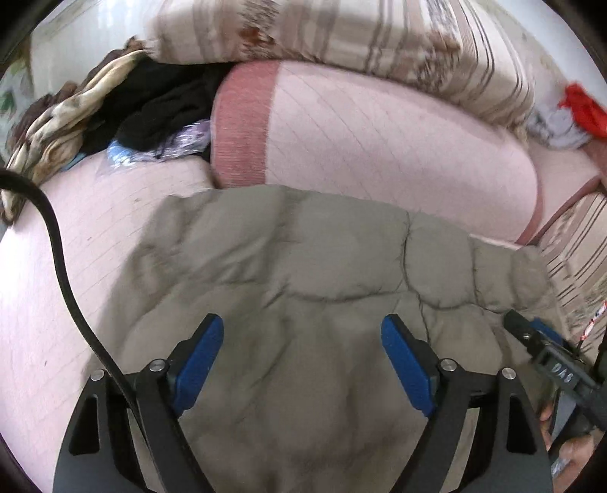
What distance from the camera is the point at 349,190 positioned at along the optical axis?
356 mm

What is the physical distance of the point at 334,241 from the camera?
0.165m

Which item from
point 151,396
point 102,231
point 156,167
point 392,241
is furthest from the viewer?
point 156,167

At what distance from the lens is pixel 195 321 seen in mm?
125

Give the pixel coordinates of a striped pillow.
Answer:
[341, 34]

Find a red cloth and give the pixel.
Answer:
(584,110)

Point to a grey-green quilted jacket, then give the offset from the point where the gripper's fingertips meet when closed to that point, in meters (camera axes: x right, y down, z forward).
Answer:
(311, 265), offset (0.006, -0.027, 0.026)

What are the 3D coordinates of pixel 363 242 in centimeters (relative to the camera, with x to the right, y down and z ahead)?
(4.4, -0.8, 16.5)

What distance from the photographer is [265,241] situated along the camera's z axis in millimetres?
159

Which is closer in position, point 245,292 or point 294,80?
point 245,292

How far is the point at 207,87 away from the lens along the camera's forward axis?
32.3cm

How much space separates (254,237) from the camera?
0.518 feet

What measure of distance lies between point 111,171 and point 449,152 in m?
0.600

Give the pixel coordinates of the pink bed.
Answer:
(57, 303)

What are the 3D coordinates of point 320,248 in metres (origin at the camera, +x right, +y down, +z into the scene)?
(0.013, -0.004, 0.163)

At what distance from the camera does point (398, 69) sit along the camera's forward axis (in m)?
0.263

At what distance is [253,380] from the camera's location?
0.367 feet

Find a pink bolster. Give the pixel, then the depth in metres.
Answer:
[379,140], 0.303 metres

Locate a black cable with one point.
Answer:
[64, 273]

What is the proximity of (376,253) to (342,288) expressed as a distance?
3.8 centimetres

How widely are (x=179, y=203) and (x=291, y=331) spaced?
0.137 meters

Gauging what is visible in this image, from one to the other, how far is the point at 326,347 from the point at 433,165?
0.342 m

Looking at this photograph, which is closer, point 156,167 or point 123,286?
point 123,286
